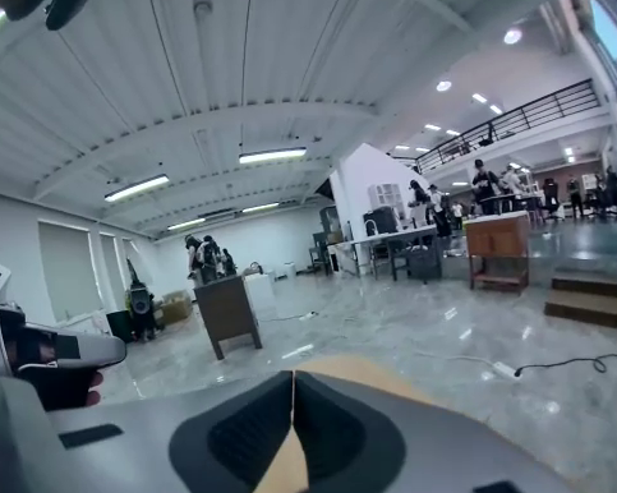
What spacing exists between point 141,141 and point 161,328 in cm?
331.4

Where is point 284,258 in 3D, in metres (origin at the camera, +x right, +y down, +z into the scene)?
(-0.695, 0.342, 5.506)

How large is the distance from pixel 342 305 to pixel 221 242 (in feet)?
13.241

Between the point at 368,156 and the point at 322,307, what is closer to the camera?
the point at 322,307

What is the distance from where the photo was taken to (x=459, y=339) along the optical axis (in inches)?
42.01

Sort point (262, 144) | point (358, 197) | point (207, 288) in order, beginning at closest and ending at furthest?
point (207, 288) < point (262, 144) < point (358, 197)

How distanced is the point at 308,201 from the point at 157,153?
4.273 m

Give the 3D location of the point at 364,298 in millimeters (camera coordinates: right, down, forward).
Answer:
(775, 690, 2521)

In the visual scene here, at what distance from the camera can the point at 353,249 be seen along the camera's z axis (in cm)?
433.6

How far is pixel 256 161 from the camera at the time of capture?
3851 mm

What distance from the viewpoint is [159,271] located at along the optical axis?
471.2 centimetres

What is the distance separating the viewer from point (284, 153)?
318.9 cm

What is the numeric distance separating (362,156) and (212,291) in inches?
191.98

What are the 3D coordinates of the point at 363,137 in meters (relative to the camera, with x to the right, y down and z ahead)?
(0.999, -1.998, 3.321)

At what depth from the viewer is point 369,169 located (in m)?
4.920

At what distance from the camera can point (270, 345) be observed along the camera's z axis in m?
1.679

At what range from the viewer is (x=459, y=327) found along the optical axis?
1.198m

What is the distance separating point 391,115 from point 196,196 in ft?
14.522

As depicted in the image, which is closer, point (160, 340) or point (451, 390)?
point (451, 390)

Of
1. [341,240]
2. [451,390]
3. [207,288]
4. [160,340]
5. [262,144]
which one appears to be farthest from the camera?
[341,240]

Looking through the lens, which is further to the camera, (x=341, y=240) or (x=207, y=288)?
(x=341, y=240)

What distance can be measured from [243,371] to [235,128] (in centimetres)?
310.8

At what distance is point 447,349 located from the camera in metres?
1.004
